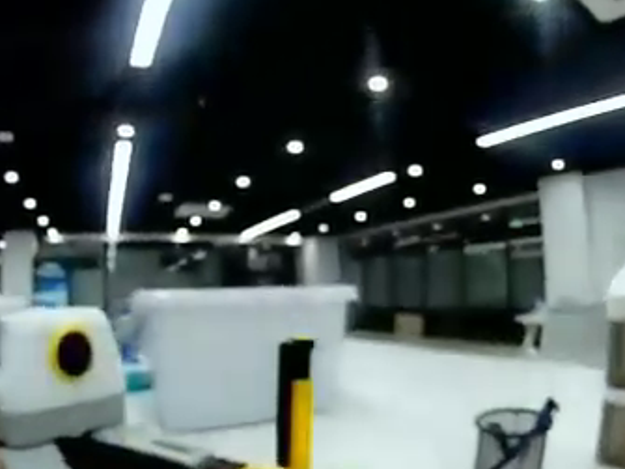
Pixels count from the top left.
Which is nearer to the camera, would you say: pixel (x=362, y=225) or pixel (x=43, y=370)? Pixel (x=43, y=370), I think.
Pixel (x=541, y=85) further away than pixel (x=489, y=193)? no
Does pixel (x=584, y=397) appear deeper in the image than pixel (x=232, y=4)? no
In this picture, how far from the camera is pixel (x=474, y=221)? 5.32 m from the camera.
